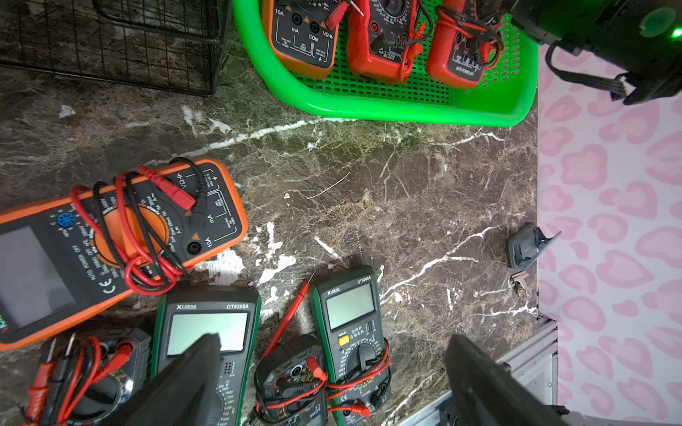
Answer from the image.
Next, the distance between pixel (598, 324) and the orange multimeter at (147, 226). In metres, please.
0.840 meters
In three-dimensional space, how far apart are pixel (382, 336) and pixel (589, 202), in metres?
0.577 meters
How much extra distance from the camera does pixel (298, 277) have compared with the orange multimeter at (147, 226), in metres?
0.107 meters
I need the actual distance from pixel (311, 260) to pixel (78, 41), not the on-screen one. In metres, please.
0.274 meters
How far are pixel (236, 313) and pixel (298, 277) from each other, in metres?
0.077 meters
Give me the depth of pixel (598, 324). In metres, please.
0.530 meters
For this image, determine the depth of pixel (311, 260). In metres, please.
0.290 meters
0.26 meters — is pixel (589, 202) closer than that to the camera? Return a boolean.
false
